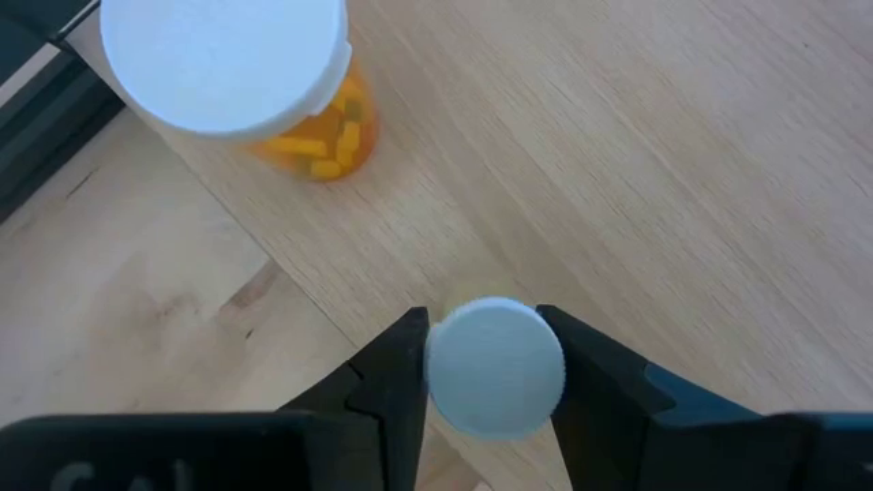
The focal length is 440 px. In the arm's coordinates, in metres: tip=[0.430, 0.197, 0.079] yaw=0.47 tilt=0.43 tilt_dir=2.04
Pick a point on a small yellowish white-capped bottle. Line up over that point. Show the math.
Small yellowish white-capped bottle: pixel (494, 368)
Spot straight below the gripper: (481, 326)
Gap right in the image: about 0.000 m
Gap up in the image: about -0.006 m
Image right, in the arm's axes = (cos(yaw), sin(yaw)) = (cos(0.47), sin(0.47)) = (0.892, 0.453)
Image up, in the arm's axes = (-sin(yaw), cos(yaw)) = (-0.453, 0.892)
Move = gap right * image right + gap up * image up = 0.000 * (0.892, 0.453) + (-0.006) * (-0.453, 0.892) = (0.003, -0.005) m
Goal = tip + move = (0.430, 0.197) + (0.003, -0.005) = (0.433, 0.192) m
Distance to move = sqrt(0.003^2 + (-0.005)^2) = 0.006 m
Lined up already (within 0.02 m)? 0.006 < 0.02, so yes
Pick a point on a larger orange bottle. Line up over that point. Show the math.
Larger orange bottle: pixel (293, 96)
Spot straight below the gripper: (481, 326)
Gap right in the image: about -0.036 m
Gap up in the image: about 0.044 m
Image right, in the arm's axes = (cos(yaw), sin(yaw)) = (cos(0.47), sin(0.47)) = (0.892, 0.453)
Image up, in the arm's axes = (-sin(yaw), cos(yaw)) = (-0.453, 0.892)
Move = gap right * image right + gap up * image up = -0.036 * (0.892, 0.453) + 0.044 * (-0.453, 0.892) = (-0.052, 0.023) m
Goal = tip + move = (0.430, 0.197) + (-0.052, 0.023) = (0.378, 0.220) m
Distance to move = sqrt((-0.052)^2 + 0.023^2) = 0.057 m
Lined up already (within 0.02 m)? 0.057 >= 0.02, so no
